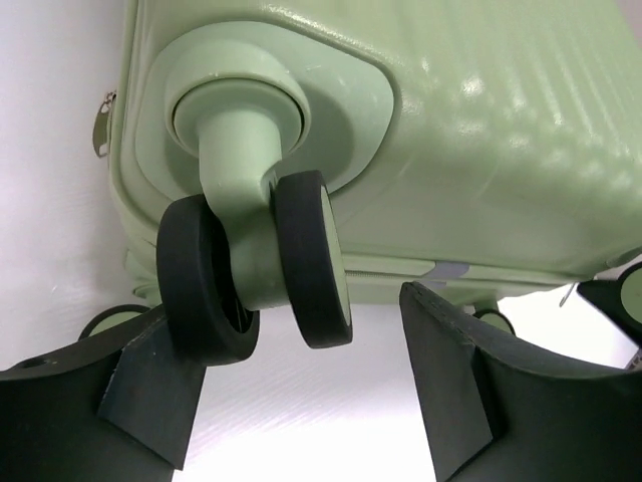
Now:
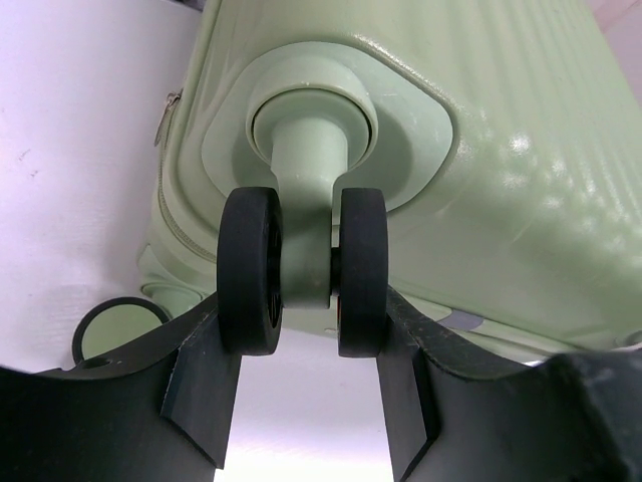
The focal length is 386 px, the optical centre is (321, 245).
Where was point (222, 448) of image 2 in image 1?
on the gripper
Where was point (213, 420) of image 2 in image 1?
on the gripper
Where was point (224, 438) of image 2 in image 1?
on the gripper
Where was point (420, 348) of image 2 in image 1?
on the gripper
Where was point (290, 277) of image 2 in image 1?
moved
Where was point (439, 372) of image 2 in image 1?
on the gripper
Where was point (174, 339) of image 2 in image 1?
on the gripper
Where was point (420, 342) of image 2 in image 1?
on the gripper
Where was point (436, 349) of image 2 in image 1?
on the gripper
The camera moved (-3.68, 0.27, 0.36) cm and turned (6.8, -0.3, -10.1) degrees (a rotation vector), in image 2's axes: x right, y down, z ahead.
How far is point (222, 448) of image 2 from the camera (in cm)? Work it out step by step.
In image 1: it moves with the camera, so can't triangulate
Depth by eye ~ 11.3 cm
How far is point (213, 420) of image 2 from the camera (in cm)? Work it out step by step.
In image 1: it moves with the camera, so can't triangulate
Depth by eye ~ 10.4 cm
